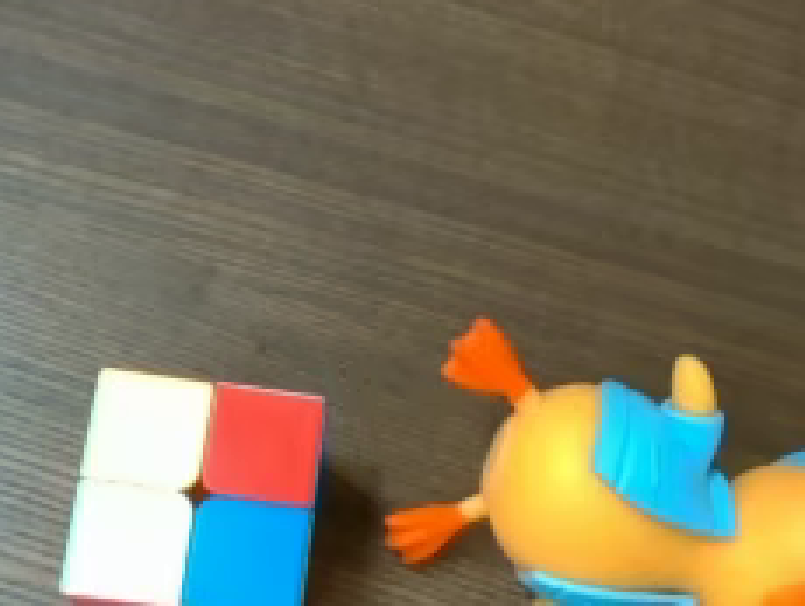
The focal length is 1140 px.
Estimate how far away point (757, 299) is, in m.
0.322
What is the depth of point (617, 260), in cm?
32.0
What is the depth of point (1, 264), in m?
0.299
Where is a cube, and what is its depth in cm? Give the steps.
Location: (250, 534)
Edge pixels: (189, 561), (304, 575)
Span in pixels = √((304 - 189)² + (575 - 561)²) = 116 px
Real span ≈ 2.4 cm
Depth = focal length × real span / span in pixels = 1140 × 2.4 / 116 = 23.6 cm
